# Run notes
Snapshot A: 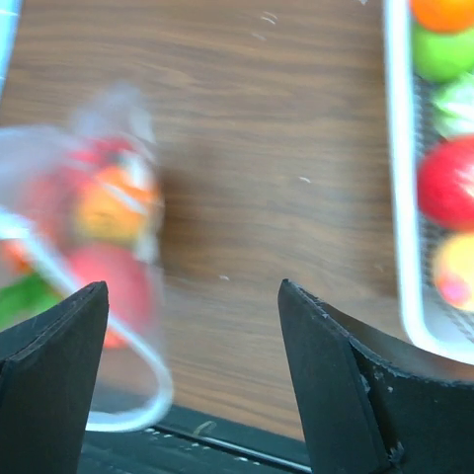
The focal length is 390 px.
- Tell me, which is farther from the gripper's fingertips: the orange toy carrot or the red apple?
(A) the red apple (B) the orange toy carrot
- (B)
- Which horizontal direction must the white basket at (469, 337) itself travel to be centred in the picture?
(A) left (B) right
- (A)
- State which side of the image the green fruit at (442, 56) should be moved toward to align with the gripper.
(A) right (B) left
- (B)
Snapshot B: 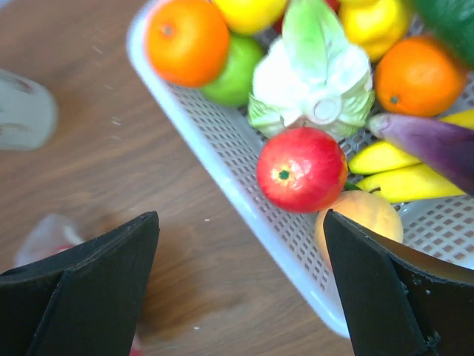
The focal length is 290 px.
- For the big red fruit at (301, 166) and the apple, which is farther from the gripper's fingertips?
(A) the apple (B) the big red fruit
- (A)
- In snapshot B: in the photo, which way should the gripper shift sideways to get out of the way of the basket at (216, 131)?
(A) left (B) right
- (B)
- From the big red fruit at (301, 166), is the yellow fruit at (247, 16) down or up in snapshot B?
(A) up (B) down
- (A)
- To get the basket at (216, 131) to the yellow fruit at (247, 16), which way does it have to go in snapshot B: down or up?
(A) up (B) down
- (A)
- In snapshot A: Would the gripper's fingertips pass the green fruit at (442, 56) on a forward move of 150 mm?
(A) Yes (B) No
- (B)
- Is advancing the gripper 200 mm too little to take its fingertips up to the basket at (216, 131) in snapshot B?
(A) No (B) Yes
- (A)
